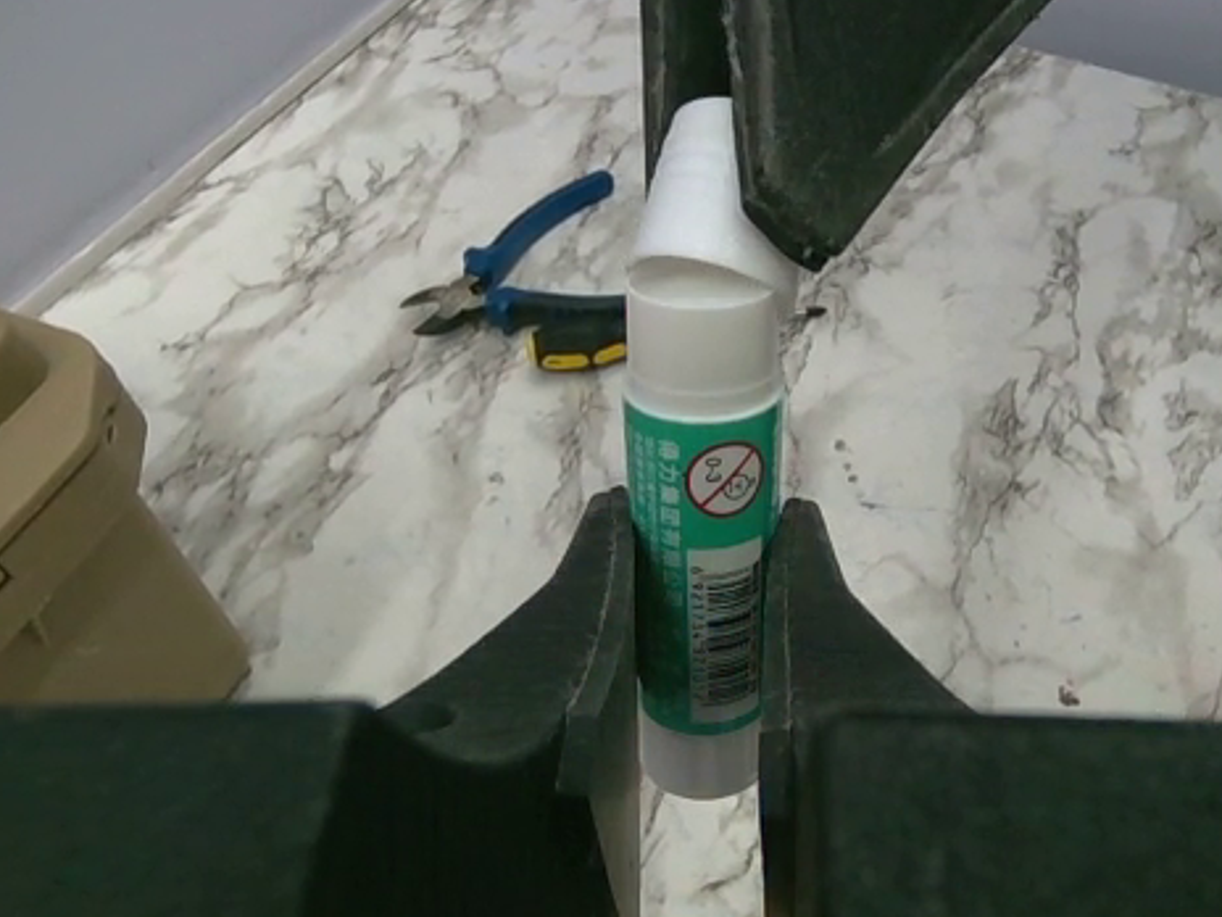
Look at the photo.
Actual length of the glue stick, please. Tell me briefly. close to 0.075 m
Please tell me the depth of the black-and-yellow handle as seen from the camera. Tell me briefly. 0.524 m.
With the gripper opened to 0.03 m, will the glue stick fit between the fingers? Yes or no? yes
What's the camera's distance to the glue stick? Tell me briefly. Depth: 0.114 m.
